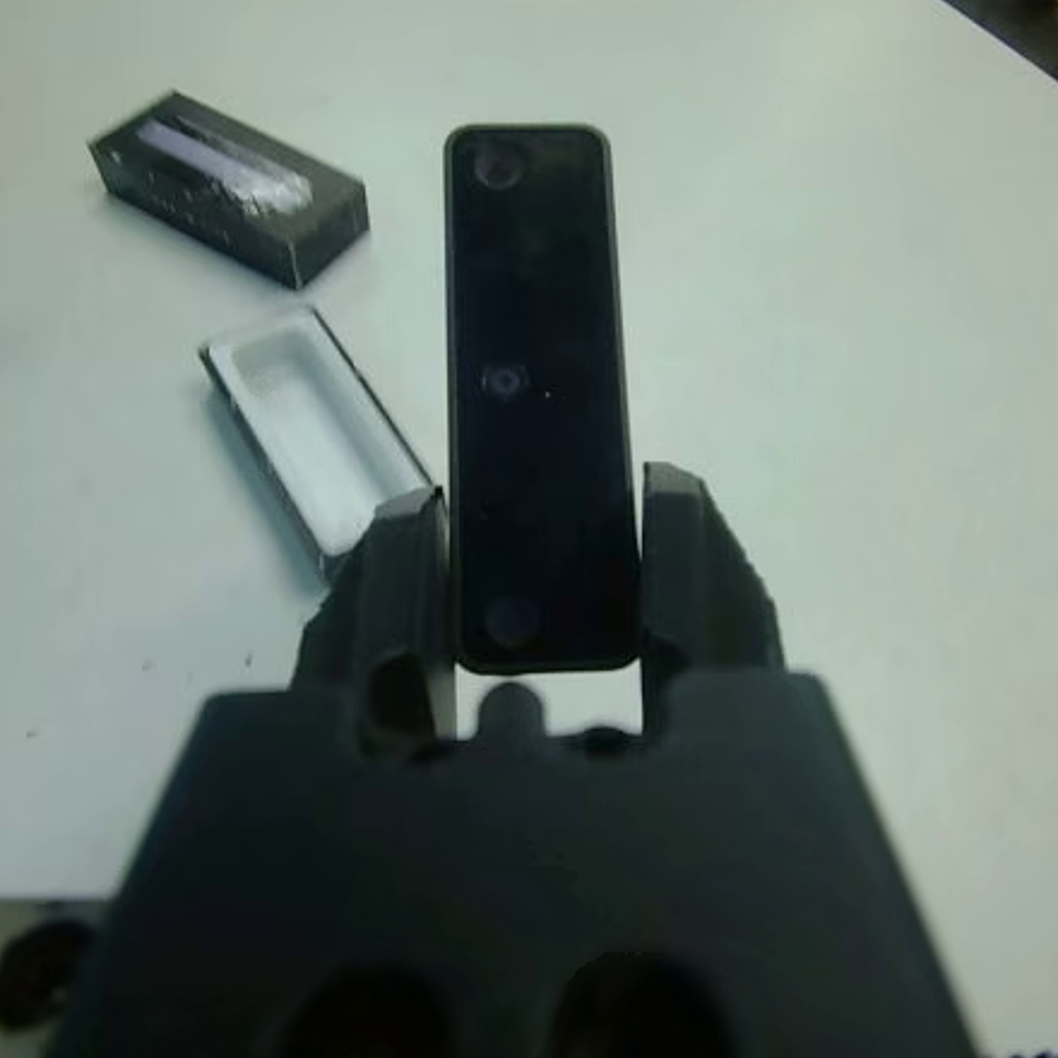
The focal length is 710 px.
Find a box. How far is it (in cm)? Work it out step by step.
Position in the image: (215, 179)
Opposite edges: (116, 130), (346, 245)
Size in the image = sqrt((346 - 116)^2 + (245 - 130)^2) = 257 px
Real size: about 11.8 cm
Depth = focal length * real size / size in the image = 710 * 11.8 / 257 = 32.6 cm
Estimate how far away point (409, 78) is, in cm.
41.1
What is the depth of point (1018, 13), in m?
2.192
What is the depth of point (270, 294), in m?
0.318
